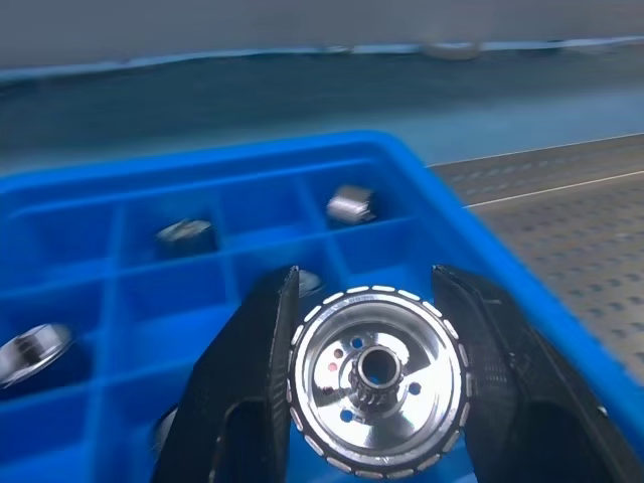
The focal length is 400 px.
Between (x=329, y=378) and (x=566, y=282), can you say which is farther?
(x=566, y=282)

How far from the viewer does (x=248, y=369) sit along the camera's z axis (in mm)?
66

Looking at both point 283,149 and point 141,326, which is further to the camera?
point 283,149

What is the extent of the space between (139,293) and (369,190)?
14.1 centimetres

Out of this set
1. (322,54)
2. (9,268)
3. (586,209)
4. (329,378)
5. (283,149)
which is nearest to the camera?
(329,378)

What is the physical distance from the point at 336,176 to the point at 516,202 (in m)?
0.15

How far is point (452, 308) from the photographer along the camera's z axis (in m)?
0.09

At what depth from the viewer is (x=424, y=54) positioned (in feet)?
1.81

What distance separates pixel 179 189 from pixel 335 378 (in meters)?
0.17

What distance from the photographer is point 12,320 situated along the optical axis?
166 millimetres

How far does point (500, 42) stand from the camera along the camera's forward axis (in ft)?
1.85

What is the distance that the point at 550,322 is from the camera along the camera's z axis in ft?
0.48

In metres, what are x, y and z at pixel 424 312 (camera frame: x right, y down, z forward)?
(0.022, 0.014, 0.086)

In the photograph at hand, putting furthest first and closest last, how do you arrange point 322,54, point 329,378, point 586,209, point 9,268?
point 322,54, point 586,209, point 9,268, point 329,378

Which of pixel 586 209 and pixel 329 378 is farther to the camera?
pixel 586 209

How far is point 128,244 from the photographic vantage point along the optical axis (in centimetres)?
21.4

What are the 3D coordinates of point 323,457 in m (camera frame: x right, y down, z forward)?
(0.000, 0.042, 0.079)

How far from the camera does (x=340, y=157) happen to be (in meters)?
0.24

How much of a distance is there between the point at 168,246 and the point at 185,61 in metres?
0.35

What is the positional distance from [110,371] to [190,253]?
83mm

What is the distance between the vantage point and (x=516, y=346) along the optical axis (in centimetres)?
6.9

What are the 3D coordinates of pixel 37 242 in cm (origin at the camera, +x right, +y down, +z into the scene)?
(-14.6, -0.2, 19.8)

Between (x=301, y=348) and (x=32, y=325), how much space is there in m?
0.15
